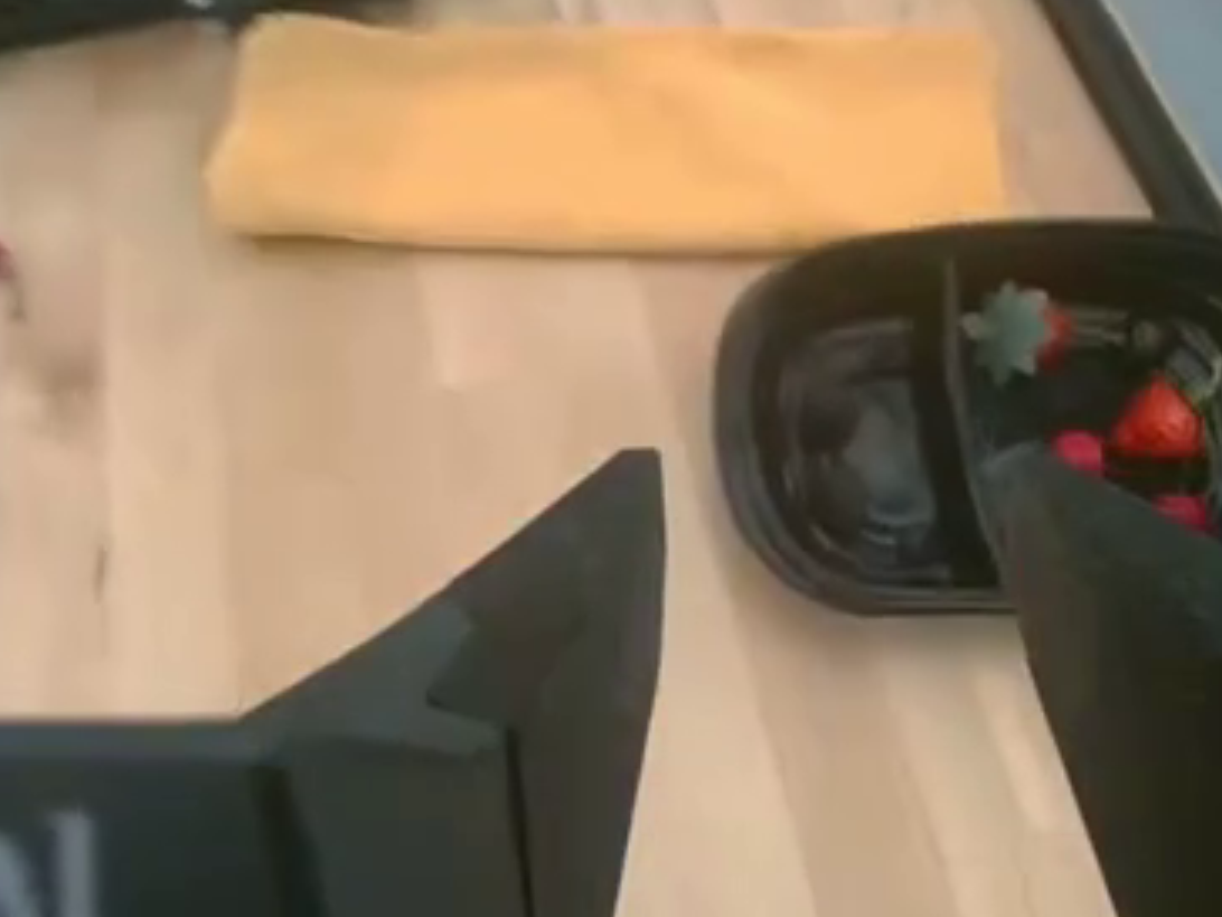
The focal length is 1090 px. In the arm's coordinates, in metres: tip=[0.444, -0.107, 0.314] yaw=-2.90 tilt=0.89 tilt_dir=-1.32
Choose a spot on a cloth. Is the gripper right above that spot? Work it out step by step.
Cloth: pixel (569, 136)
Where the gripper would land: (756, 848)
Error right in the picture ≈ -0.083 m
Error up in the picture ≈ 0.292 m
Picture right, in the arm's axes = (cos(yaw), sin(yaw)) = (cos(-2.90), sin(-2.90)) = (-0.971, -0.239)
Picture up, in the arm's axes = (-sin(yaw), cos(yaw)) = (0.239, -0.971)
Move = error right · picture right + error up · picture up = -0.083 · (-0.971, -0.239) + 0.292 · (0.239, -0.971) = (0.150, -0.264) m
Target = tip + move = (0.444, -0.107) + (0.150, -0.264) = (0.594, -0.371) m
Length of the move = √(0.150² + (-0.264)²) = 0.304 m
Lined up (within 0.02 m)? 0.304 ≥ 0.02, so no
